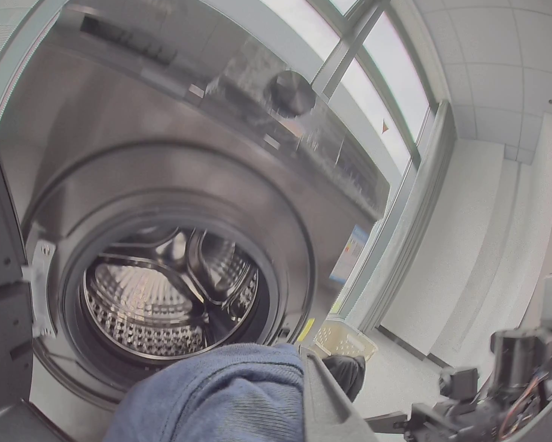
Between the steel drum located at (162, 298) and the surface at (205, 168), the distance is forty-five centimetres.
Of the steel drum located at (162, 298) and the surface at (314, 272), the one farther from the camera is the steel drum located at (162, 298).
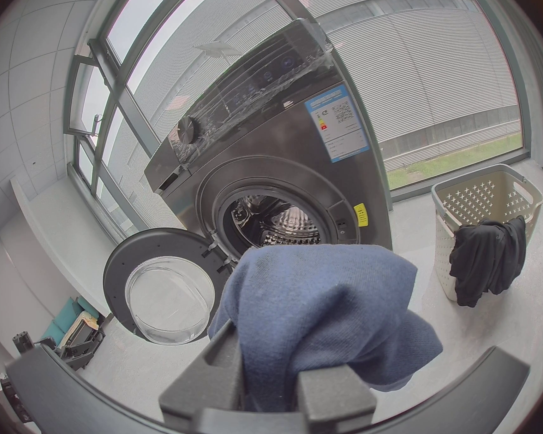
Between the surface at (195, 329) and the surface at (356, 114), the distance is sixty-seven centimetres.
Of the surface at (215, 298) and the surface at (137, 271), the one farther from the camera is the surface at (215, 298).
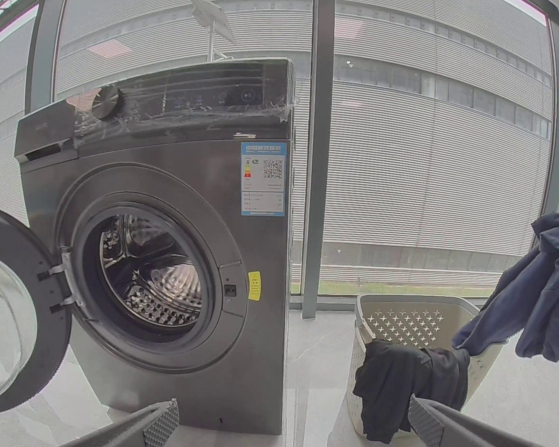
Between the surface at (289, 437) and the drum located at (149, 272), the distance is sixty-seven centimetres.
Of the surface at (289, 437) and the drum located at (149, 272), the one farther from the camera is the drum located at (149, 272).
